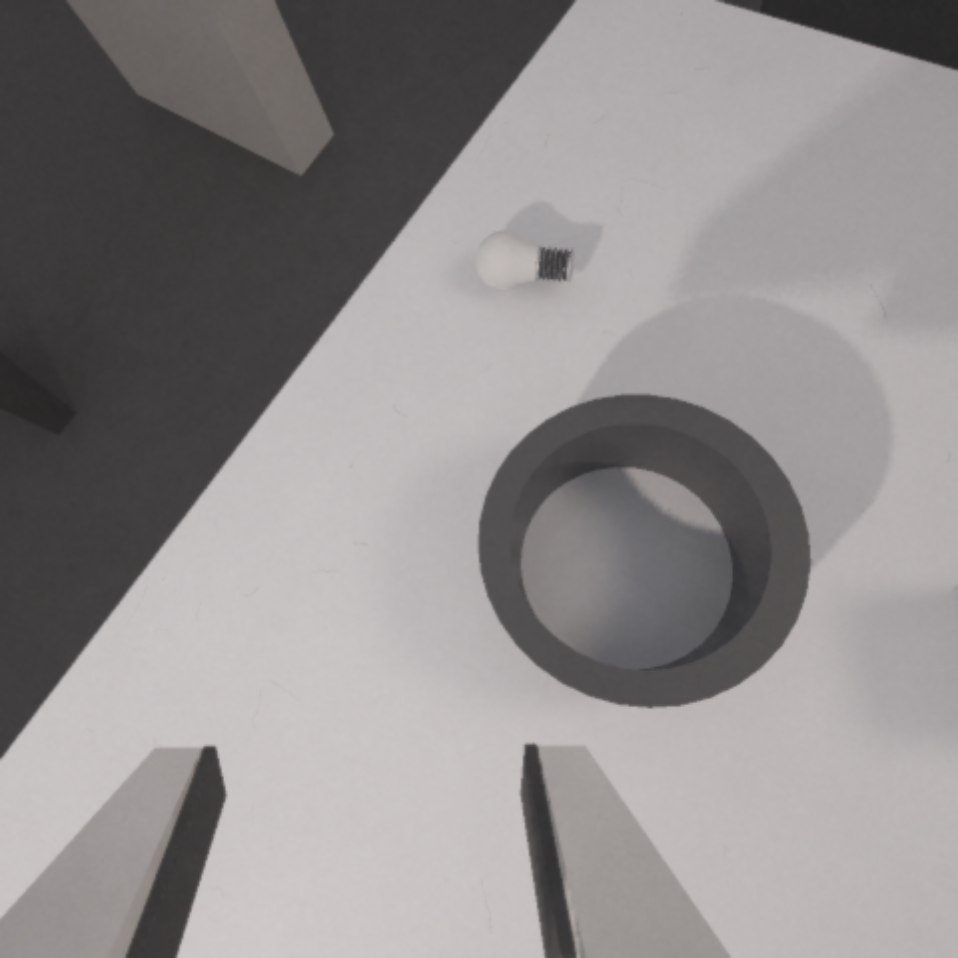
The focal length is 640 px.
aligned with the roll of tape @ [709, 474] within 4 centimetres? (Y/N)

N

If the gripper were to line up with the bulb @ [519, 260], would it shift left or right?

right

What move do the gripper fingers need, in their own frame, to reach point [316, 362] (cm)?

4.1 to the left, 1.2 up, 20.9 forward

Estimate the left/right move needed to align the gripper with point [158, 737]. In cm, please.

9.9 to the left

on the wrist cam picture how far up or down is the bulb @ [519, 260] from where the fingers aim
In cm, please.

5.8 up

How far does the TCP still need to travel forward to reach the level of the bulb @ [519, 260] (cm)?

19.8

